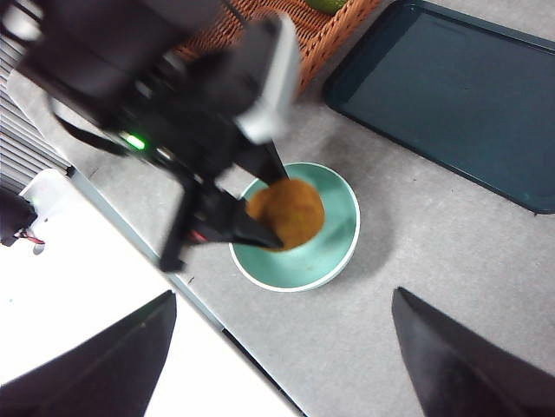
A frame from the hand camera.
Please report the distance between the lens and the spot at column 126, row 326. about 9.6 cm
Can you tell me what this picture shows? A black robotic hand holds a rounded brown object over a light green bowl on a grey surface, with a dark tray and a woven basket nearby.
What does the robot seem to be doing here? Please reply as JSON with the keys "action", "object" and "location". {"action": "placing or picking up", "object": "rounded brown item", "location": "light green bowl"}
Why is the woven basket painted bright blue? It isn't blue; it's orange-brown.
